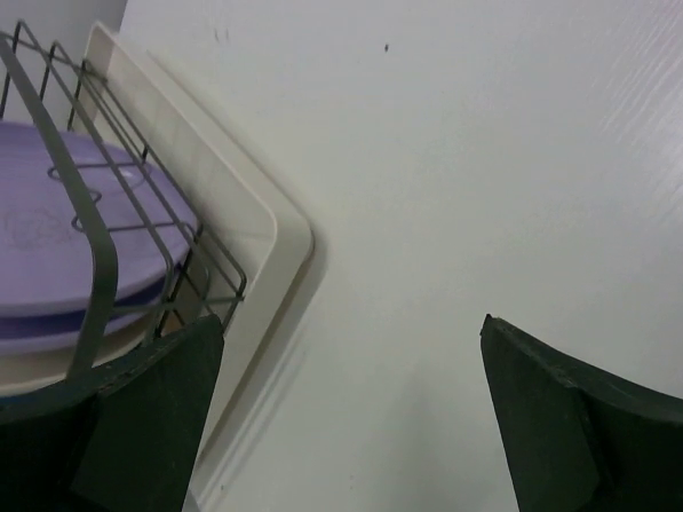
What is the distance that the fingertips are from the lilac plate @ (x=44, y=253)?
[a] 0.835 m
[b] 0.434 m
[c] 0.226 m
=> c
